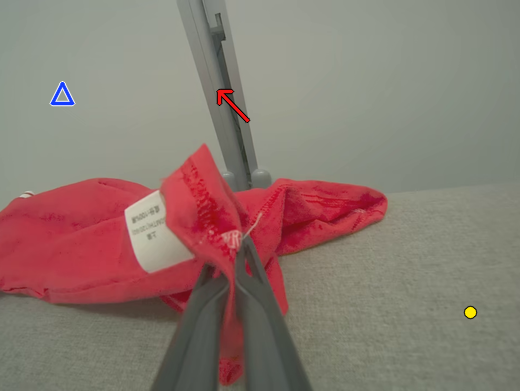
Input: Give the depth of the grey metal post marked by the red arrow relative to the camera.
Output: approximately 48.8 centimetres
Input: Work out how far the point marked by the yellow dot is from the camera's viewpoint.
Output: approximately 13.7 centimetres
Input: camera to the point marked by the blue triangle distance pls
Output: approximately 49.8 centimetres
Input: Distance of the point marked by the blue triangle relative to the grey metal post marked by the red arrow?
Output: approximately 31.9 centimetres
